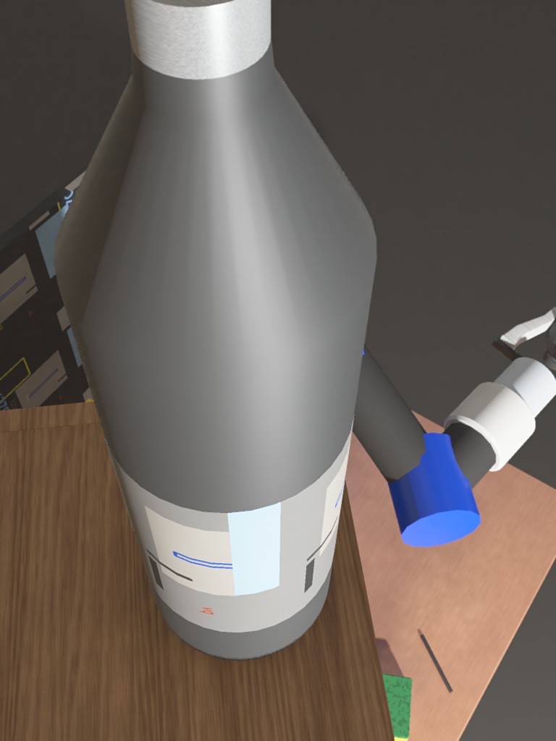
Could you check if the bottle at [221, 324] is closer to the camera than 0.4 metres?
yes

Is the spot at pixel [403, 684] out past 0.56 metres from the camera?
yes

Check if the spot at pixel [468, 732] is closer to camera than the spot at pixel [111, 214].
no

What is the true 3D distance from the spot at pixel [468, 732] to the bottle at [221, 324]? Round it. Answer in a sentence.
The real-world distance between the spot at pixel [468, 732] and the bottle at [221, 324] is approximately 1.78 metres.

